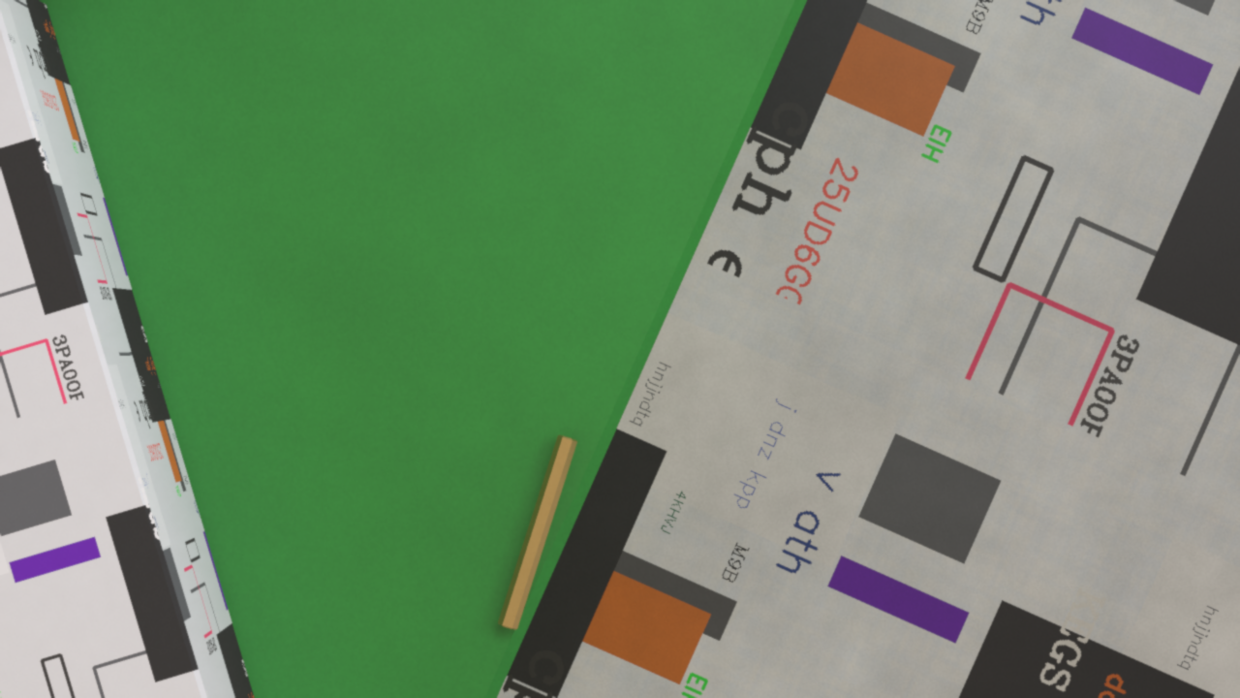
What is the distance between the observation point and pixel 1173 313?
52.36 inches

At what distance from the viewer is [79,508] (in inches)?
21.83

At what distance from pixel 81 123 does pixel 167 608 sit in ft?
0.333

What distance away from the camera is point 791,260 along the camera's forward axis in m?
1.330

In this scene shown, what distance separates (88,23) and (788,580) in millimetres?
751

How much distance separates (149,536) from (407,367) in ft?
0.242

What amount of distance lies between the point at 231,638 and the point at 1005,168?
767 millimetres

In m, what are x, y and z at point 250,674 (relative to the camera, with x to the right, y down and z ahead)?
(-0.066, 0.058, 0.612)

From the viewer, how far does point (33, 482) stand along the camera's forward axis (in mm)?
554

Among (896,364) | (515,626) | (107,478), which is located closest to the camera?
(107,478)

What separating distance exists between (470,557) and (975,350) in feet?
2.420

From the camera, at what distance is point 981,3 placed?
1329mm

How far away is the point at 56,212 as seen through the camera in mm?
554

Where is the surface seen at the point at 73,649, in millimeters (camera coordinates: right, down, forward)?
(-88, 48, 554)

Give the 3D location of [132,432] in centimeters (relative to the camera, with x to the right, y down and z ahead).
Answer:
(-7.9, 1.4, 56.0)

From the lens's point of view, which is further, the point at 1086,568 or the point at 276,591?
the point at 1086,568

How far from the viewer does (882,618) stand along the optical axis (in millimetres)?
1330

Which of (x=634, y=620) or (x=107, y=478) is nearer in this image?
(x=107, y=478)

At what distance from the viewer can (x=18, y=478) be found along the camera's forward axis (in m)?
0.554

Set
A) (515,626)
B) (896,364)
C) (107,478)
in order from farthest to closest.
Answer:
(896,364)
(515,626)
(107,478)

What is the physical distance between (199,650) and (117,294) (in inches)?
2.67

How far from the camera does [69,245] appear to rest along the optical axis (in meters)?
0.555
